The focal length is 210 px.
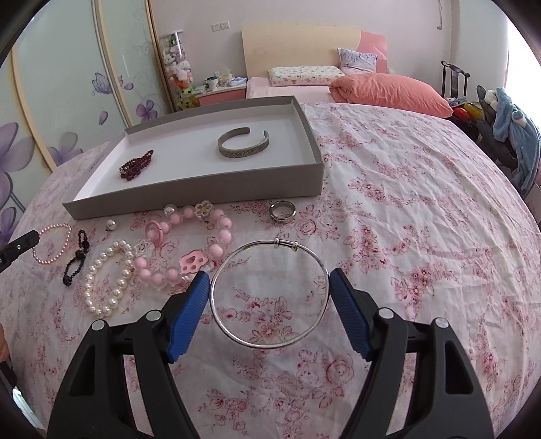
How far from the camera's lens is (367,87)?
0.826 m

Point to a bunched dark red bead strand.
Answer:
(137, 164)

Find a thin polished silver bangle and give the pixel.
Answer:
[269,294]

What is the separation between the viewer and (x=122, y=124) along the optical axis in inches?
45.37

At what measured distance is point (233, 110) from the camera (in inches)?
11.95

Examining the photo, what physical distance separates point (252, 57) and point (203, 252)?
6.919 feet

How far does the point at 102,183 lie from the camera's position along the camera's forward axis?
24.4 cm

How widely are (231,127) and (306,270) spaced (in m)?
0.246

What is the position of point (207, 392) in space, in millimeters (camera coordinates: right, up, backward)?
(-37, -101, -86)

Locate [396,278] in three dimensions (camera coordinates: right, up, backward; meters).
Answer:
(0.088, -0.042, -0.122)

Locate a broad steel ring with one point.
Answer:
(282, 210)

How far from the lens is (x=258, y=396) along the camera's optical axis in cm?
8.4

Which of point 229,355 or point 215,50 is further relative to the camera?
point 215,50

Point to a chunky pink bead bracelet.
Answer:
(189, 243)

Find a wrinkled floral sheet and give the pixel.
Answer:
[406,203]

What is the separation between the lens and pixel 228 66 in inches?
64.77

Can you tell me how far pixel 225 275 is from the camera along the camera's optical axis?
139 mm

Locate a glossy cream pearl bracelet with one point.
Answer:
(107, 279)

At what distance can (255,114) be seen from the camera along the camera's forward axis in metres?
0.304

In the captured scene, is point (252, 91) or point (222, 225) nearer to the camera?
point (222, 225)

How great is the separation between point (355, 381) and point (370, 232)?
0.360ft

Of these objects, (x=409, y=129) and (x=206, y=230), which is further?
(x=409, y=129)

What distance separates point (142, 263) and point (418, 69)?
9.741ft
